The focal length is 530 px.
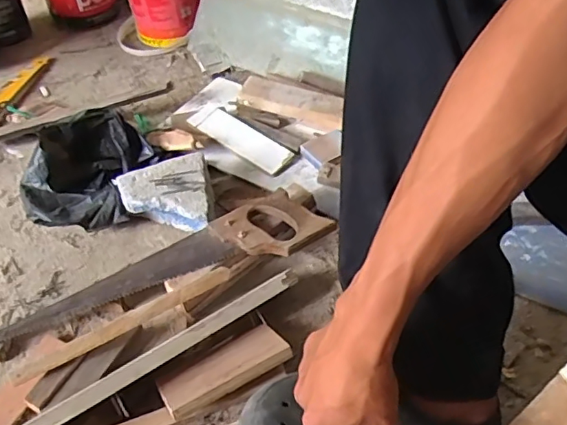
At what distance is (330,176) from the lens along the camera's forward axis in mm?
809

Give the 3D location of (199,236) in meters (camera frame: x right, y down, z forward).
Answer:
(-0.109, 0.031, 0.691)

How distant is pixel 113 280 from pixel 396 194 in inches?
16.92

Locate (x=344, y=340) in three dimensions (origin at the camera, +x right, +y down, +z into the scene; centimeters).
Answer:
(4.3, 9.0, 37.3)

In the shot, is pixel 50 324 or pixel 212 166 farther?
pixel 212 166

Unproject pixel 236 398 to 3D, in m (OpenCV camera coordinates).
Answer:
(-0.051, 0.202, 0.574)

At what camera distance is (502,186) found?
317 mm

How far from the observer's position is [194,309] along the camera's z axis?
666mm

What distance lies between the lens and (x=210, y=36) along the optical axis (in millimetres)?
1033

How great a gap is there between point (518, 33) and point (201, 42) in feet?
2.761

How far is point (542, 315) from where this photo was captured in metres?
0.677

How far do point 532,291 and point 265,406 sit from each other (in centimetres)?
41.0

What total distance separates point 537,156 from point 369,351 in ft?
0.540

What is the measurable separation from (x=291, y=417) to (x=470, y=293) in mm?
200

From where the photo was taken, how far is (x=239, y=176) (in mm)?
833

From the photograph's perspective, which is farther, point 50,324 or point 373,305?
point 50,324

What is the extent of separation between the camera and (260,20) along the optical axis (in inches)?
39.16

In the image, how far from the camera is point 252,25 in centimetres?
100.0

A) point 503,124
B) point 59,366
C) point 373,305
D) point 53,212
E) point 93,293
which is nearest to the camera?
point 503,124

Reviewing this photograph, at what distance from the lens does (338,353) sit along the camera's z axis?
0.376 meters

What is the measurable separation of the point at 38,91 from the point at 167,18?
282mm

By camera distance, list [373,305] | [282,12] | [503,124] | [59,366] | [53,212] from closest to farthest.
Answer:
1. [503,124]
2. [373,305]
3. [59,366]
4. [53,212]
5. [282,12]

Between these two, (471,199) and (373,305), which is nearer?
(471,199)
